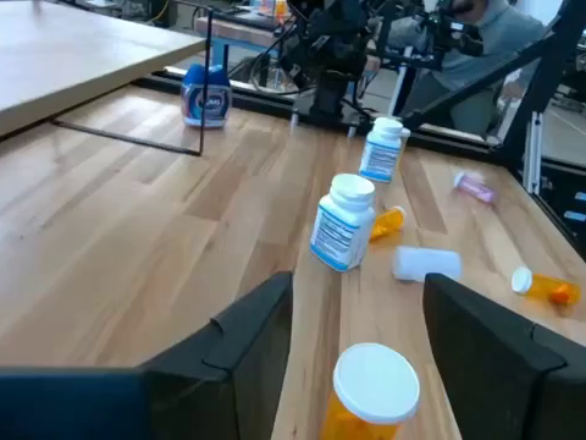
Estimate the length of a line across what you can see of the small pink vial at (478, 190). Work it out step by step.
True span ≈ 6.5 cm
Edges: (455, 177), (492, 198)
Span in pixels = √((492 − 455)² + (198 − 177)²) = 43 px
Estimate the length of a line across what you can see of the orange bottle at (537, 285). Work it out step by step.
True span ≈ 7.1 cm
Edges: (512, 277), (579, 299)
Span in pixels = √((579 − 512)² + (299 − 277)²) = 71 px
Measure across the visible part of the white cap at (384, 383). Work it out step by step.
True span ≈ 4.5 cm
Edges: (333, 383), (419, 383)
Span in pixels = 419 − 333 = 86 px
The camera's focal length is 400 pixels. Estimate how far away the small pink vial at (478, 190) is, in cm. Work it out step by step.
Depth = focal length × true span / span in pixels = 400 × 6.5 / 43 = 60.5 cm
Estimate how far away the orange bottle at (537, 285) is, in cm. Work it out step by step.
Depth = focal length × true span / span in pixels = 400 × 7.1 / 71 = 40.0 cm
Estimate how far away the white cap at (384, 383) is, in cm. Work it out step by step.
Depth = focal length × true span / span in pixels = 400 × 4.5 / 86 = 20.9 cm
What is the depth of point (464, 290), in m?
0.092
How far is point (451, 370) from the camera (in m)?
0.088
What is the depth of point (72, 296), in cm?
29.1
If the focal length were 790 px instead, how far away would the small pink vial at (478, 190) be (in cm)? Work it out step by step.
Depth = focal length × true span / span in pixels = 790 × 6.5 / 43 = 119.4 cm
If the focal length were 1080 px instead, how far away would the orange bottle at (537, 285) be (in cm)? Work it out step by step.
Depth = focal length × true span / span in pixels = 1080 × 7.1 / 71 = 108.0 cm
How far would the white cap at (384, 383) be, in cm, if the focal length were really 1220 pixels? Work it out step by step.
Depth = focal length × true span / span in pixels = 1220 × 4.5 / 86 = 63.8 cm
